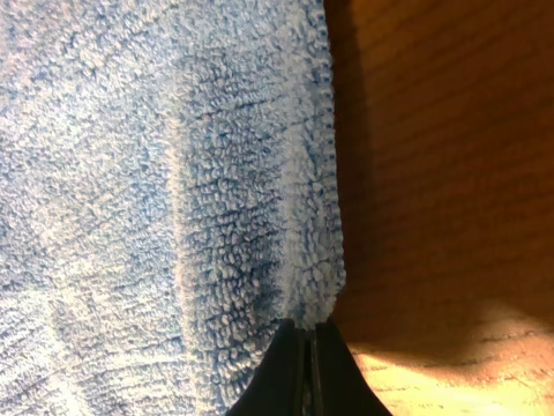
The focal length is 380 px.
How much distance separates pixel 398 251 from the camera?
0.084 metres

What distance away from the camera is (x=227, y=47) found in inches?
3.57

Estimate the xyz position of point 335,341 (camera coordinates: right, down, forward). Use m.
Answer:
(0.013, 0.028, 0.079)

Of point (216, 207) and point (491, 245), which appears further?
point (216, 207)

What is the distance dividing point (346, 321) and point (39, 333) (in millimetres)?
122

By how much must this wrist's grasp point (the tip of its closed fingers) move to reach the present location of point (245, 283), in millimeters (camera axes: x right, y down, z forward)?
(-15, -14, 7)

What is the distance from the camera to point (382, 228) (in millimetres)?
85

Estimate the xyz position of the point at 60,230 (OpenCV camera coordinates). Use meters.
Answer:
(-0.074, 0.008, 0.133)

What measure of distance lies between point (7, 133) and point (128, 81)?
0.192 ft

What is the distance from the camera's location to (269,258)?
3.81 inches

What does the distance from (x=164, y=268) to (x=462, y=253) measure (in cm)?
8.3

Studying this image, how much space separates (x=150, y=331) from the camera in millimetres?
124

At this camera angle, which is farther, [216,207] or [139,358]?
[139,358]

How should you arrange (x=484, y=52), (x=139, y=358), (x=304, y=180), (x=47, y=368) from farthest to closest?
(x=47, y=368) > (x=139, y=358) > (x=304, y=180) > (x=484, y=52)

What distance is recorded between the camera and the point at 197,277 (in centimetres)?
10.9

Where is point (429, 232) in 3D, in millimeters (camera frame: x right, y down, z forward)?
(33, 5, 80)

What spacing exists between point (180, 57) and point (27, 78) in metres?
0.061

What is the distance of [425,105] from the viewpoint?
2.89 inches

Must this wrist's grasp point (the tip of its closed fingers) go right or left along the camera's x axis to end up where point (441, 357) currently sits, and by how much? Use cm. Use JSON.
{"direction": "right", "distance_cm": 3.3}

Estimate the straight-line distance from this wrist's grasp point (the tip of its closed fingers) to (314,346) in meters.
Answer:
0.018

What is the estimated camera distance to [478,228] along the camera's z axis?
74 millimetres

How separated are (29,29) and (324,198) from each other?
10.6cm

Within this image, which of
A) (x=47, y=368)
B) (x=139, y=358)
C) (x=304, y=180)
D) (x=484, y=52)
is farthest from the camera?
(x=47, y=368)

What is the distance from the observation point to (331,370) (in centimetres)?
6.7

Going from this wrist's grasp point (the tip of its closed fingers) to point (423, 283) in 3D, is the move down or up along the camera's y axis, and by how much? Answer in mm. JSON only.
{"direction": "up", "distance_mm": 17}
